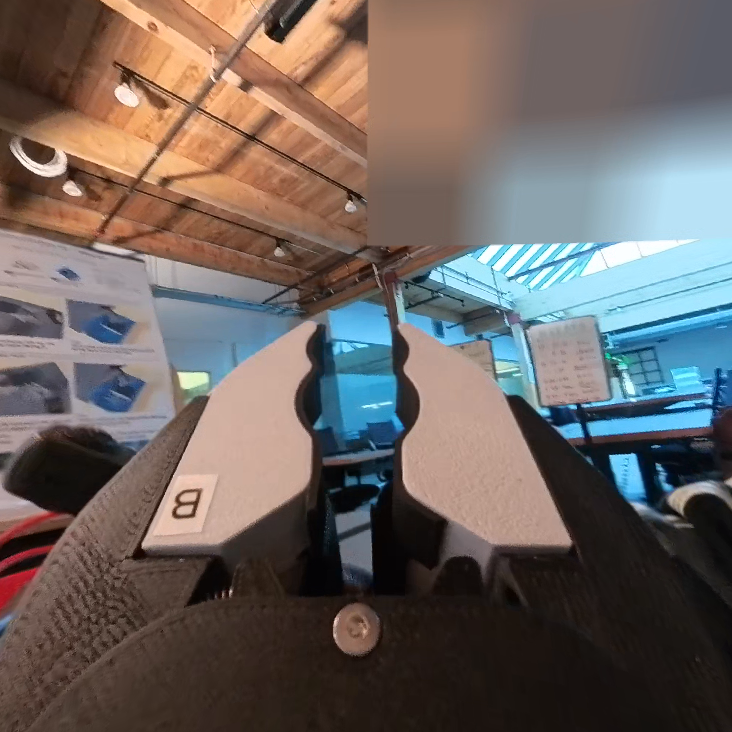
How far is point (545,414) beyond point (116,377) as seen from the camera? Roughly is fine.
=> Approximately 3.6 metres.
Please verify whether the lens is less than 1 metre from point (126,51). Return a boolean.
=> False
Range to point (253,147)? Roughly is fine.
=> Approximately 3.4 metres.
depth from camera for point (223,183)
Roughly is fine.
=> Approximately 3.7 metres.
